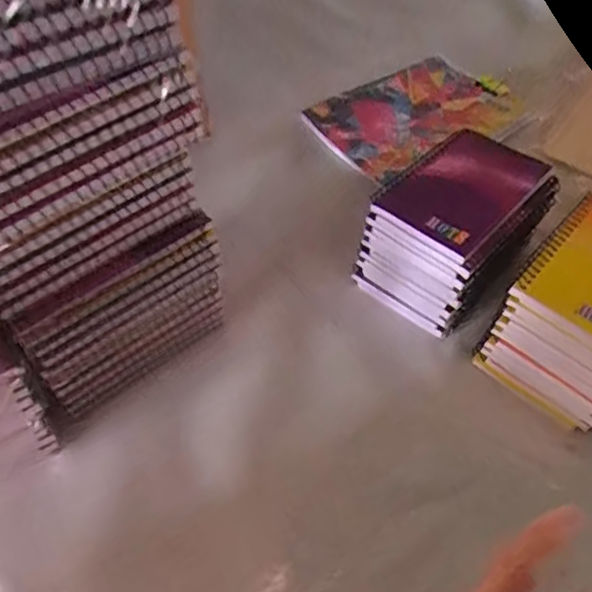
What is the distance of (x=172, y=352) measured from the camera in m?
0.427

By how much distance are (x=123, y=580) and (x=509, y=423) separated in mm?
268

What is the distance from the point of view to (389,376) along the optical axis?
0.428m

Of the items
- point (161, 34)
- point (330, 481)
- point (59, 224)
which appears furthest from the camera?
point (330, 481)

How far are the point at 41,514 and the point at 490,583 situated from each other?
27.0 cm

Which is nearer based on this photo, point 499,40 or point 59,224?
point 59,224

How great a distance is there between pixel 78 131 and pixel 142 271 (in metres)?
0.107

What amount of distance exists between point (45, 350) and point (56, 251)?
6.4cm

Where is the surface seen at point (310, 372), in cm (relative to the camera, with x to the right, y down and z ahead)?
(1.1, 5.6, 42.3)

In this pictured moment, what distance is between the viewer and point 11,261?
291 mm

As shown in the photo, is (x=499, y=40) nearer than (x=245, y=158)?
No

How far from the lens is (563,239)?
39.3 centimetres

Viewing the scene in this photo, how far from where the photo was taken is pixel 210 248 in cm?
38.1

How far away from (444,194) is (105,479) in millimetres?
324

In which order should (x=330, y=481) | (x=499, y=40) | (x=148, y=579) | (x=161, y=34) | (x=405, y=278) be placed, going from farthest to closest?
(x=499, y=40)
(x=405, y=278)
(x=330, y=481)
(x=148, y=579)
(x=161, y=34)

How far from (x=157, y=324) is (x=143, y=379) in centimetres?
5.2

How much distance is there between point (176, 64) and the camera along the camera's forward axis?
281 millimetres

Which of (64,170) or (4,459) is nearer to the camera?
(64,170)

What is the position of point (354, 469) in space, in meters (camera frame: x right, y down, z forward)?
(0.038, 0.114, 0.382)

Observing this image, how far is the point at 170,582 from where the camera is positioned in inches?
13.25

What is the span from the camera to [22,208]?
0.266 m

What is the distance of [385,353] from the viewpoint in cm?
43.9

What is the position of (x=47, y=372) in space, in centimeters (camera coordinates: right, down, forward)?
(-14.9, 4.6, 34.9)
